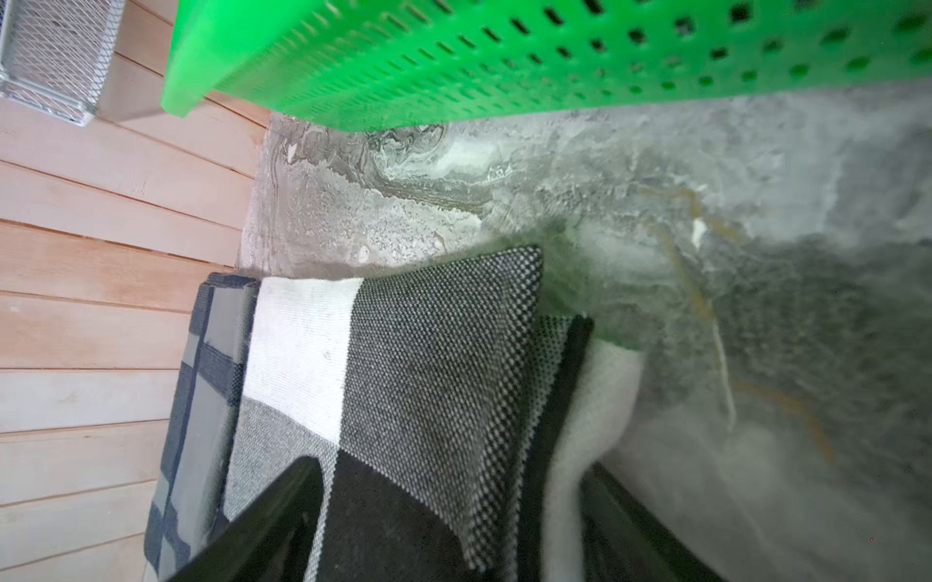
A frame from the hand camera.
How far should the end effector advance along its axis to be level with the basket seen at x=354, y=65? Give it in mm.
68 millimetres along the approach axis.

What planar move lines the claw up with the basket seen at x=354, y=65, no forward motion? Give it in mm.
Needs 35 millimetres to the left and 102 millimetres up to point at the basket seen at x=354, y=65.

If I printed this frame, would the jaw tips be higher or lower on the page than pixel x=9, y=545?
In the frame, the jaw tips appear higher than pixel x=9, y=545.

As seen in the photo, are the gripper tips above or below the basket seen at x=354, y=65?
In the photo, the gripper tips are below the basket seen at x=354, y=65.

